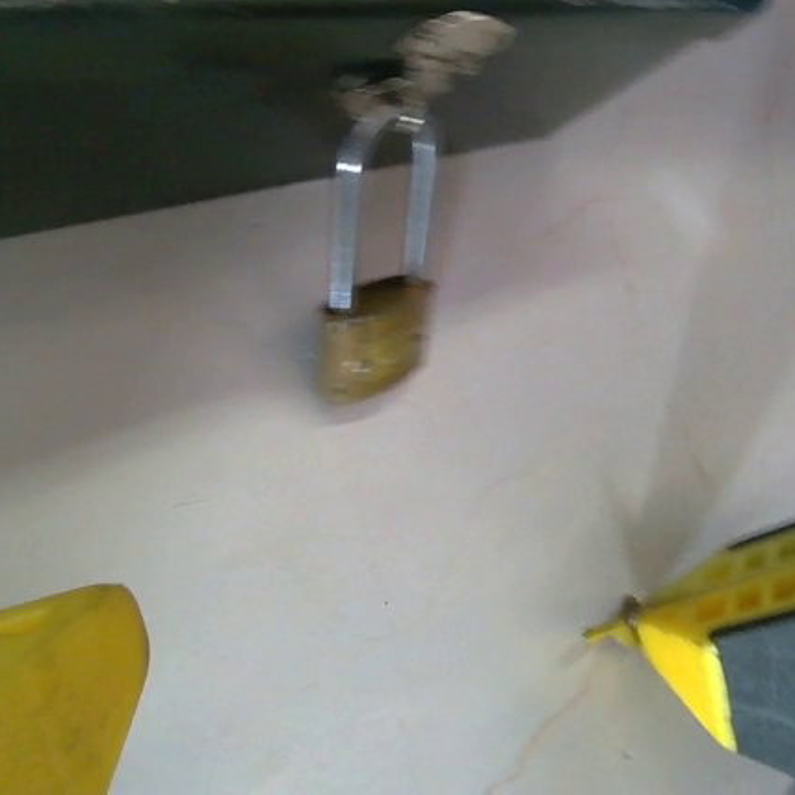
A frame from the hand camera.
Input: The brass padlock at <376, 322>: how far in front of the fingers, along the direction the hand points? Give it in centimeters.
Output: 8.5 centimeters
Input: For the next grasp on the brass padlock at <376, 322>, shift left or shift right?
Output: left
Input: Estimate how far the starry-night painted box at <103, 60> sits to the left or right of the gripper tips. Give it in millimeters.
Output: left by 52 millimeters
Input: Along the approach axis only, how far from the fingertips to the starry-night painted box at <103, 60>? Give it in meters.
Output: 0.032 meters
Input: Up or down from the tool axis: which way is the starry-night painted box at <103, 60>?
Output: up
